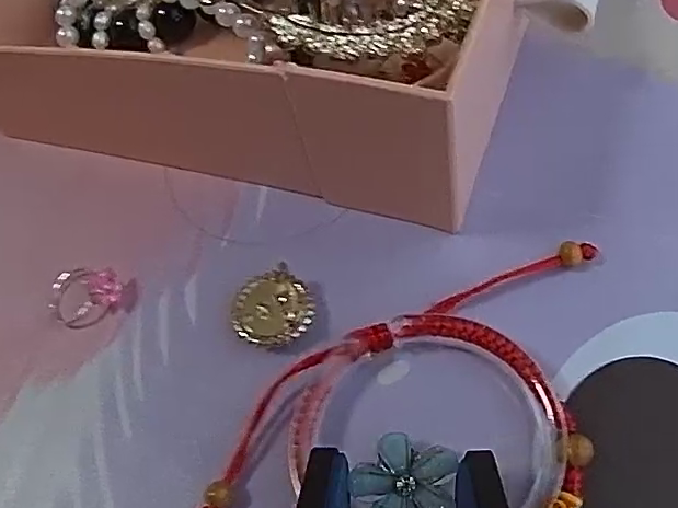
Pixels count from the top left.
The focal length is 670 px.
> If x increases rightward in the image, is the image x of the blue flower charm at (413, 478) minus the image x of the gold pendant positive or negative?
Positive.
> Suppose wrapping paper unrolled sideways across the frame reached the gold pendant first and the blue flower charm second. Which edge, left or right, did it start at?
Left.
